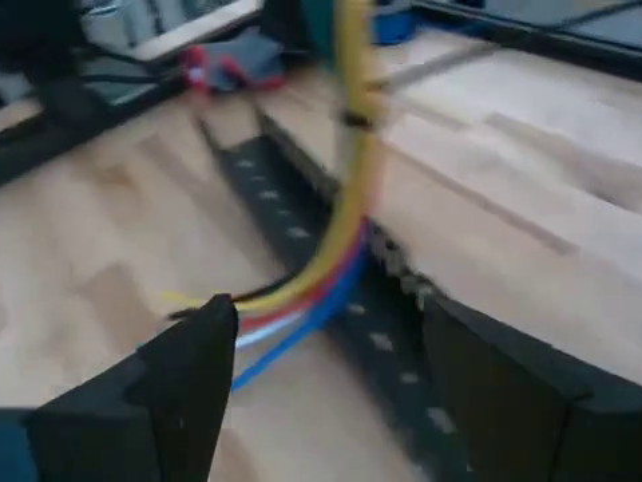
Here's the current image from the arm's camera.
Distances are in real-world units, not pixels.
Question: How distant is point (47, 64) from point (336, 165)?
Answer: 0.281 m

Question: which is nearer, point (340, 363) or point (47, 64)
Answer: point (340, 363)

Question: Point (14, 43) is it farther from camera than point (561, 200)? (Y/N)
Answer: Y

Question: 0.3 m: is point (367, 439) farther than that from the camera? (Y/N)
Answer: N

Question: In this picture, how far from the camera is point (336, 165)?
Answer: 0.353 m

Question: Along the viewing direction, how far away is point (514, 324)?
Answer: 0.237 m

